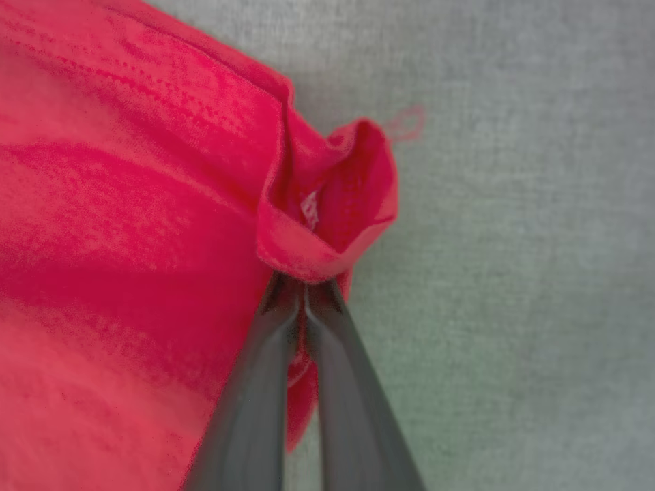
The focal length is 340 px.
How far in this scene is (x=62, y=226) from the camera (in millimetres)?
97

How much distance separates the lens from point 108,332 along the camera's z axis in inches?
3.91

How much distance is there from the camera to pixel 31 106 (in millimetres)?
92

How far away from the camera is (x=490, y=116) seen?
96 mm

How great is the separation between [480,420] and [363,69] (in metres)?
0.117

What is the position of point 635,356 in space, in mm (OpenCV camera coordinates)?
(104, 38, 118)

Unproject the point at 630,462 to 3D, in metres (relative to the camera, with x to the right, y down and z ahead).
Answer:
(0.115, 0.082, 0.129)

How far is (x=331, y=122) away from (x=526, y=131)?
0.181 feet

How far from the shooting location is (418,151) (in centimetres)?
9.5

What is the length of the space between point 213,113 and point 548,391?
0.140 m

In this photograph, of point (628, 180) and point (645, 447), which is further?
point (645, 447)

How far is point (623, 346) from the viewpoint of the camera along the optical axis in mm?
116

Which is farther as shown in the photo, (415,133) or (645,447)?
(645,447)

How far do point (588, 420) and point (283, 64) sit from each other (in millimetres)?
155

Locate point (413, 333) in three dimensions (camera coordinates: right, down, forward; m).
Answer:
(0.026, 0.027, 0.106)

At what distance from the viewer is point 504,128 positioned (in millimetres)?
97

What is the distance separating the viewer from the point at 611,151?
10.2cm

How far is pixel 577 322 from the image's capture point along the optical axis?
0.111m

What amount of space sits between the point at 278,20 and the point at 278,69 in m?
0.012

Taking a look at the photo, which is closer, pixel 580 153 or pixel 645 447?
pixel 580 153

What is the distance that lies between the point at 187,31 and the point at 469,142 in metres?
0.084
